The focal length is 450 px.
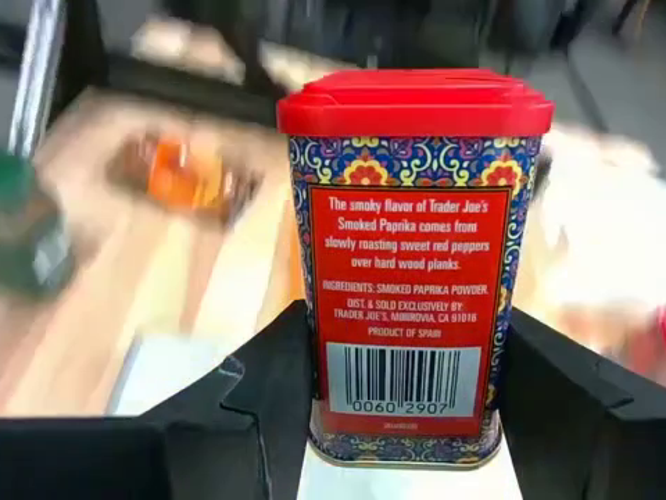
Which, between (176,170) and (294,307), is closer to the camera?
(294,307)

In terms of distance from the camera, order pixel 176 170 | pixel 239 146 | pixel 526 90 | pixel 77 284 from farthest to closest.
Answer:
1. pixel 239 146
2. pixel 176 170
3. pixel 77 284
4. pixel 526 90

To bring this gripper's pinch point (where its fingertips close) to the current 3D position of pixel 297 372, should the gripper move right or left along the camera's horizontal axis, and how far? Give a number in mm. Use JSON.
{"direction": "left", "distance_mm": 25}

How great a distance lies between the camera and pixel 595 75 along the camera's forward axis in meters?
3.189

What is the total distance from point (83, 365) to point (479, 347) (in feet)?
0.999

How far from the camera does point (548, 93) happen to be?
2.830m

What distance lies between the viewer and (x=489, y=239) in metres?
0.074

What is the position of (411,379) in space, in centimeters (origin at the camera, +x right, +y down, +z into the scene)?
(1.5, 2.5, 8.7)

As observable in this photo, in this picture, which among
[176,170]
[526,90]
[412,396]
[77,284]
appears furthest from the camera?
[176,170]

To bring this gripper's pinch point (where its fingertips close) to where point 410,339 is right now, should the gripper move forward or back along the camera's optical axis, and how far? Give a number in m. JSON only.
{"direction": "back", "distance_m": 0.025}

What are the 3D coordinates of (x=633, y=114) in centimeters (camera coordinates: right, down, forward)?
(202.1, -91.0, 287.3)

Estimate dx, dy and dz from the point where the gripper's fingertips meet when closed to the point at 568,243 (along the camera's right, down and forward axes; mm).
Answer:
(191, -23, 280)

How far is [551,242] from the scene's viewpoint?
0.419 metres

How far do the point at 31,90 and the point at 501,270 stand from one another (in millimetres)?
482

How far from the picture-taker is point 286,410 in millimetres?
73

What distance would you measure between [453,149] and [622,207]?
0.494 meters

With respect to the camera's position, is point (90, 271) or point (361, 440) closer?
point (361, 440)

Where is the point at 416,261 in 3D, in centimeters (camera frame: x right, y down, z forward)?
(1.4, 0.2, 7.7)

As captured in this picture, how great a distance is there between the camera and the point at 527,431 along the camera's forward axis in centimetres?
8.0

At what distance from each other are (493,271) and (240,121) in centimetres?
47.9

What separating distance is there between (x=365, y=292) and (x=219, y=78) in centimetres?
52.1

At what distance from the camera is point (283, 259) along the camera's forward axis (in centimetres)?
40.5

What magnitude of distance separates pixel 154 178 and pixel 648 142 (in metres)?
3.130

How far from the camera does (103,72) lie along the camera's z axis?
0.495m

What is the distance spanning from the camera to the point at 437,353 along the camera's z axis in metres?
0.084

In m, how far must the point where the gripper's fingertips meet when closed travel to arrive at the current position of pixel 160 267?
0.308

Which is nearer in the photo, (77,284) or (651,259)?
(77,284)
